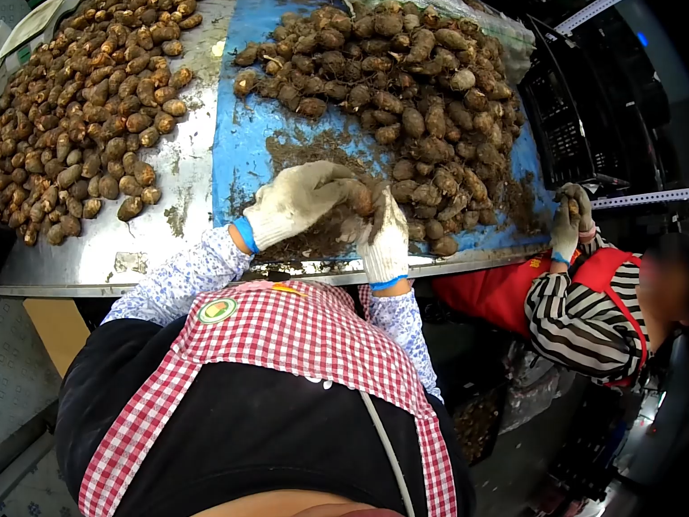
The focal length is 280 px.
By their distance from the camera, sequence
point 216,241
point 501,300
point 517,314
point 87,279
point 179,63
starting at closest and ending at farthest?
1. point 216,241
2. point 87,279
3. point 179,63
4. point 517,314
5. point 501,300

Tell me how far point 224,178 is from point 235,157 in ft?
0.154

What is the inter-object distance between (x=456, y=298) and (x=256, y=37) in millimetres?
992

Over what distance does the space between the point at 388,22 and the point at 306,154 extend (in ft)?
0.995

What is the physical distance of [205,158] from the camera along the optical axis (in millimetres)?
452

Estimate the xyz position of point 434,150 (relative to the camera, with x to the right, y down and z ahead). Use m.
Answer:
(0.167, -0.190, 0.451)

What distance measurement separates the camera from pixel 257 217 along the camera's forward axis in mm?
307

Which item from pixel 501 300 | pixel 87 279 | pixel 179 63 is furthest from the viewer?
pixel 501 300

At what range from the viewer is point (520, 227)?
67.4cm

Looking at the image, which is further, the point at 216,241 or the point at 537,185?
the point at 537,185

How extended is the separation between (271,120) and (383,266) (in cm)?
36.5

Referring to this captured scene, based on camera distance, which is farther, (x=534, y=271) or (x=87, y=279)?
(x=534, y=271)

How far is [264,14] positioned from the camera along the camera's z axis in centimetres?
46.9

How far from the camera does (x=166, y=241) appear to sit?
1.406 ft

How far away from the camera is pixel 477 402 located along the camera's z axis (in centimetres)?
124.2

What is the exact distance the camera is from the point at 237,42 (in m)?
0.453

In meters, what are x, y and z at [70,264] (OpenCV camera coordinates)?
(-0.558, 0.016, 0.355)

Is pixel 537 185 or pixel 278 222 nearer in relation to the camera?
pixel 278 222

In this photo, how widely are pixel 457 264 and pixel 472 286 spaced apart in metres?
0.308

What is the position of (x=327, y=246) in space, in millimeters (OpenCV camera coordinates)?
(-30, -22, 499)

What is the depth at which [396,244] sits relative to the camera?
13.87 inches

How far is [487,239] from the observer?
63.9cm

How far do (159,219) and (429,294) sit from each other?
1043 mm
